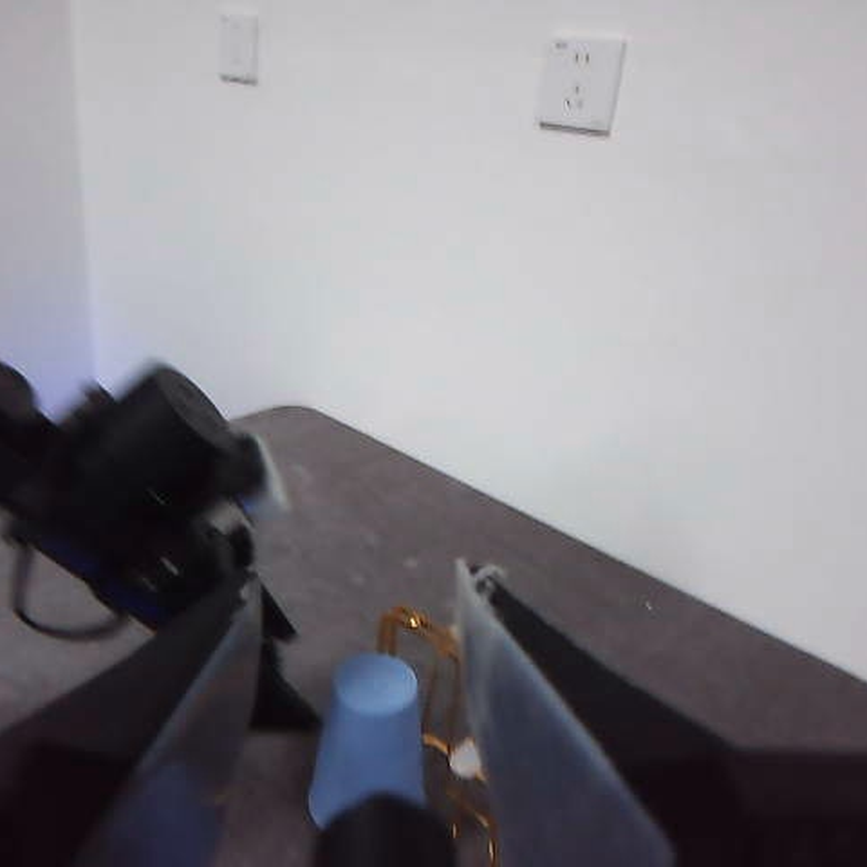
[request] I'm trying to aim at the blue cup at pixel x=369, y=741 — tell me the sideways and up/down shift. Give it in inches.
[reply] 0.1 left, 11.7 down
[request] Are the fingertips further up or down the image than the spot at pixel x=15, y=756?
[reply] up
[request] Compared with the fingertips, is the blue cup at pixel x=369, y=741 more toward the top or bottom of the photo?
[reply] bottom
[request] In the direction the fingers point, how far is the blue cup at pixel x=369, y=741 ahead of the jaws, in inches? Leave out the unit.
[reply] 11.6
